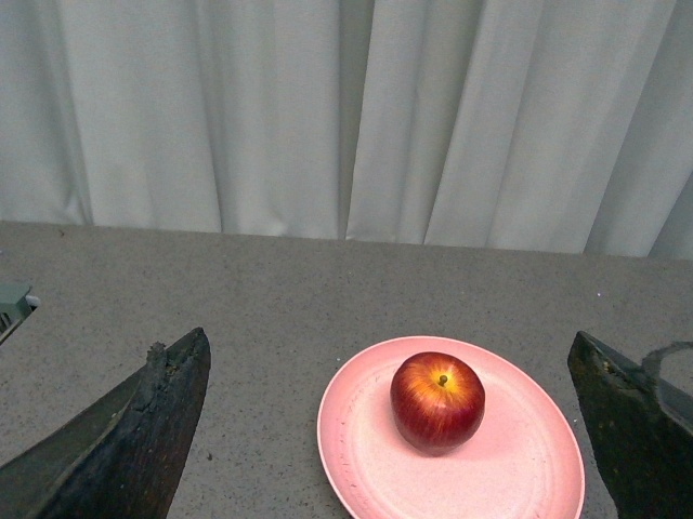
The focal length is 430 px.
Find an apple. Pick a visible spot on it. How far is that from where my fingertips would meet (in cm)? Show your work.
Where the fingertips would meet: at (389, 344), depth ~ 10.2 cm
Apple: at (436, 391), depth ~ 35.5 cm
Ahead = object depth - fingertip depth = 35.5 - 10.2 = 25.3 cm
Right of the fingertips ~ 6.5 cm
Down from the fingertips ~ 8.5 cm
Straight-line distance = sqrt(ahead**2 + right**2 + down**2) = sqrt(25.3**2 + 6.5**2 + 8.5**2) = 27.5 cm
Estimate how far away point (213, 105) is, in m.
0.60
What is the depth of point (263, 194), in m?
0.67
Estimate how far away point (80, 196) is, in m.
0.69
